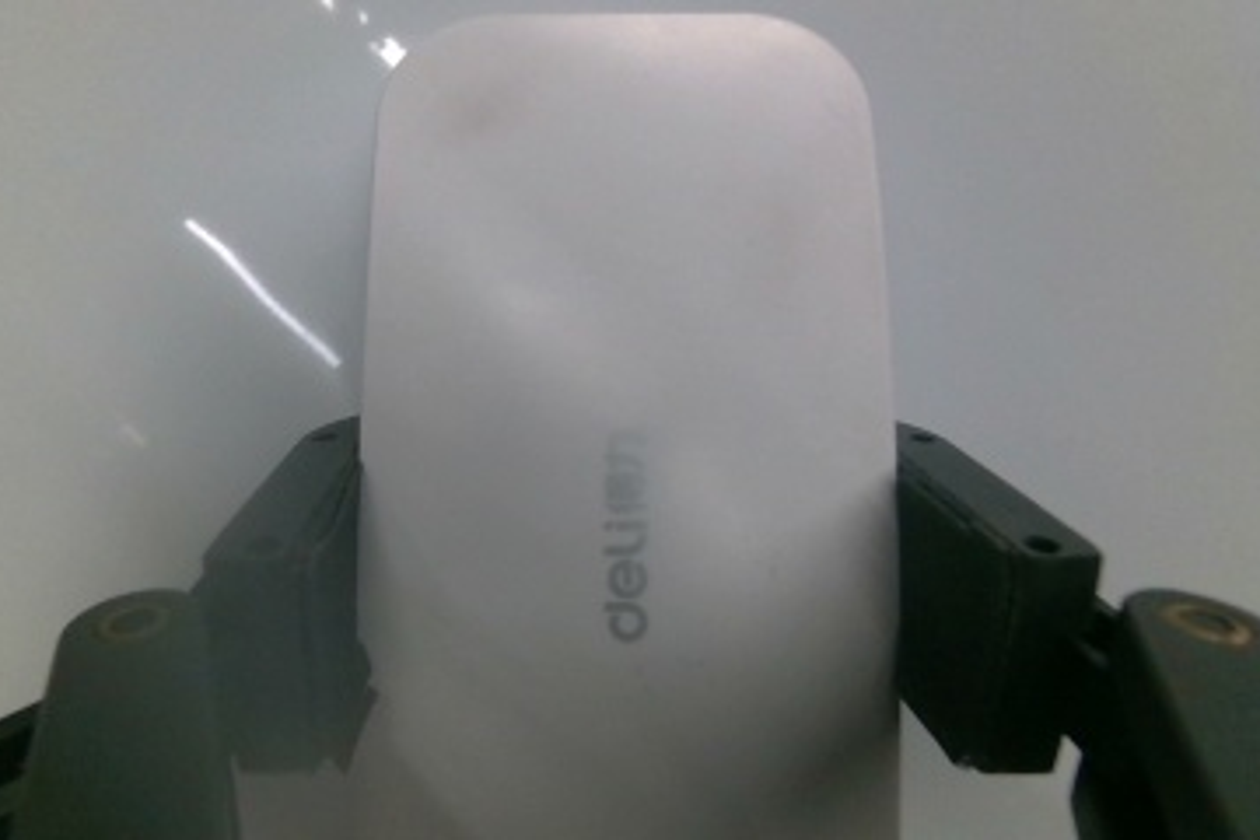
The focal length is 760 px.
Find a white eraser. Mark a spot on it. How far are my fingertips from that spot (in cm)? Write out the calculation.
Where the fingertips would meet: at (608, 463), depth ≈ 11.2 cm
White eraser: at (628, 533), depth ≈ 8.1 cm
Ahead = object depth - fingertip depth = 8.1 - 11.2 = -3.1 cm
Right of the fingertips ≈ 0.0 cm
Down from the fingertips ≈ 0.6 cm
Distance = √(ahead² + right² + down²) = √((-3.1)² + 0.0² + 0.6²) = 3.2 cm
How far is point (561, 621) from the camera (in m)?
0.08
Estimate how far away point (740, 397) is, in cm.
8.3
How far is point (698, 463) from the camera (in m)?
0.08
